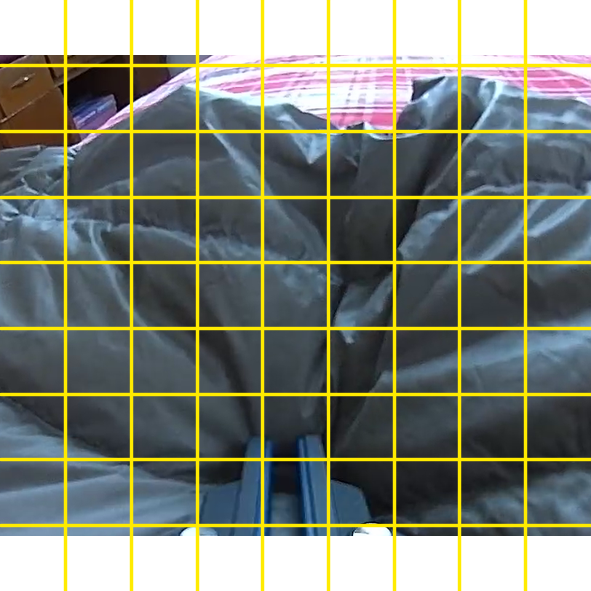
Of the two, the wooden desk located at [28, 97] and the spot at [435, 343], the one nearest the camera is the spot at [435, 343].
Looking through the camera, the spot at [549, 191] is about 12 cm away.
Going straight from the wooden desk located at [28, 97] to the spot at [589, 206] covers 161 cm.
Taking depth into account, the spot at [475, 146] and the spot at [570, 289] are 6 cm apart.
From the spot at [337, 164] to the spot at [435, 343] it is 7 cm.
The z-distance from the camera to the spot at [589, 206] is 11 cm.
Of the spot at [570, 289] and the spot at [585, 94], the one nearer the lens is the spot at [570, 289].
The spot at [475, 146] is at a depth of 13 cm.
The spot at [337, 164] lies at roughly 15 cm from the camera.
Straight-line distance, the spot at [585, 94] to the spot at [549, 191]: 35 cm.
